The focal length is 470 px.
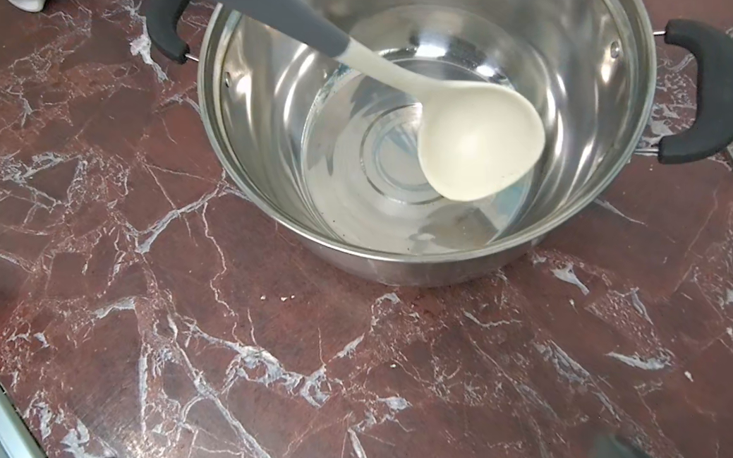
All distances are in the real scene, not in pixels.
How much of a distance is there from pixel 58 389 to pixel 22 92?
27.5 cm

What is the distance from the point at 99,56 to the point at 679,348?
532mm

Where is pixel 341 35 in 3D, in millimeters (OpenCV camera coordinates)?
(-11, -75, 191)

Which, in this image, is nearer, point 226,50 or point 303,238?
point 303,238

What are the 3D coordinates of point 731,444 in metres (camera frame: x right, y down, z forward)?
(0.211, 0.116, 0.289)

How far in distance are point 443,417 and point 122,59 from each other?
0.412 meters

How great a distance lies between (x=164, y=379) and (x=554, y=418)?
25.6 centimetres

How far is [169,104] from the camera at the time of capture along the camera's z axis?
420mm

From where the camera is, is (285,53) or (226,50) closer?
(226,50)

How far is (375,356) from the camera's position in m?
0.325

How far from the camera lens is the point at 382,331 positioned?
0.331 metres

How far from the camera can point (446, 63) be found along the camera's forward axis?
1.269 ft

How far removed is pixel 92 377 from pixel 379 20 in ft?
1.067

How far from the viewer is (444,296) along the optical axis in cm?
33.6

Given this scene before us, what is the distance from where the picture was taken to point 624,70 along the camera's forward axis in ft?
0.872

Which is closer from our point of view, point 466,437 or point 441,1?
point 466,437

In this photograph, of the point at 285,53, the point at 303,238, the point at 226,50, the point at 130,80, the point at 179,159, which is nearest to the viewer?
the point at 303,238

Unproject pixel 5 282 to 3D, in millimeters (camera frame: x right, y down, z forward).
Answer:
(-282, 38, 370)

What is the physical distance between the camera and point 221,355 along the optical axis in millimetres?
335

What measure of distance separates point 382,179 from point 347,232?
1.98 inches

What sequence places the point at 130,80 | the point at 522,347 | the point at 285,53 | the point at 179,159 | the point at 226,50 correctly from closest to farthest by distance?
the point at 226,50
the point at 522,347
the point at 285,53
the point at 179,159
the point at 130,80

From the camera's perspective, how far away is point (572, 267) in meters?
0.334

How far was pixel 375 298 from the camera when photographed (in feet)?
1.113
